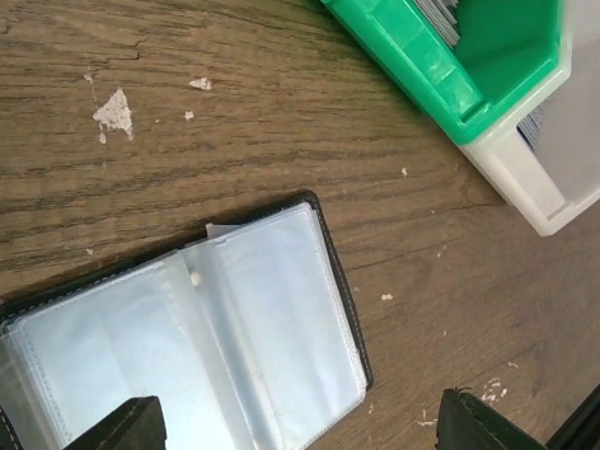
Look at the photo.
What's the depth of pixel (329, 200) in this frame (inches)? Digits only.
10
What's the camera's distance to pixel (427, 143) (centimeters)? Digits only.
32
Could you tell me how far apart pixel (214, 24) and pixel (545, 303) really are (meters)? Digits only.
0.35
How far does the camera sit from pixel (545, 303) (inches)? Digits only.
17
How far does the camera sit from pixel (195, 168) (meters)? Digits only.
0.20
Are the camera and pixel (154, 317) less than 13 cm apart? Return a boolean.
False
